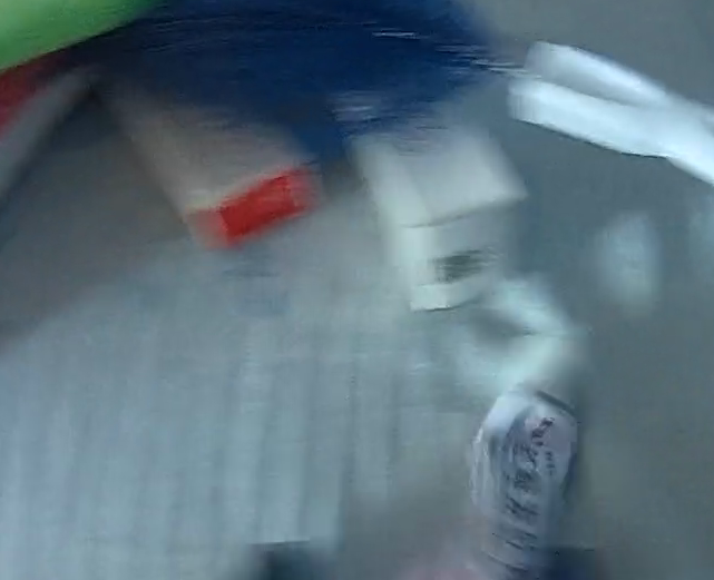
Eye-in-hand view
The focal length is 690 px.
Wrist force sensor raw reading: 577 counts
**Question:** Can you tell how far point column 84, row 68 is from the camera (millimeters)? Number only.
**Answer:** 188

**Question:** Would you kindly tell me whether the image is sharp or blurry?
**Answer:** It is blurry.

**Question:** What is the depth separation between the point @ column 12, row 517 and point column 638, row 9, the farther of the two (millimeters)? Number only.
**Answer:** 81

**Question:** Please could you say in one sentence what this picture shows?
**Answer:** It is a motion-blurred view of assorted objects, including pale box-like shapes and a dark blue item, on a greyish surface.

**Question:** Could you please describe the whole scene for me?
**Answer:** The view is heavily blurred, showing several items on a greyish surface. A white box-like object and a pale one with a red end sit near a dark blue shape, with a bit of bright green in the upper left corner. There is also a pale area with faint stripes at the lower left, a white elongated object at the upper right and a whitish item with dark markings at the lower right.

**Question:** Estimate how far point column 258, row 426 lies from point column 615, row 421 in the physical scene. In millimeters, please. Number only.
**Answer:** 74

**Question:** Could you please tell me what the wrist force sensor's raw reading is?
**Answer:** The wrist force sensor's raw reading is 577 counts.

